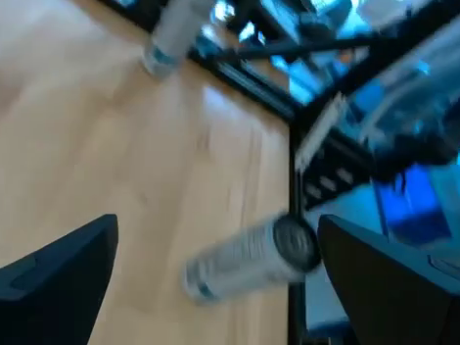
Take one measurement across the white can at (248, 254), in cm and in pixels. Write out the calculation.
Real size ≈ 5.2 cm
Edge pixels: (243, 232), (256, 289)
Size in the image = sqrt((256 - 243)^2 + (289 - 232)^2) = 58 px
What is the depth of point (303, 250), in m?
0.262
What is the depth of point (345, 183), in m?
0.731
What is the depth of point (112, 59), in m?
0.481
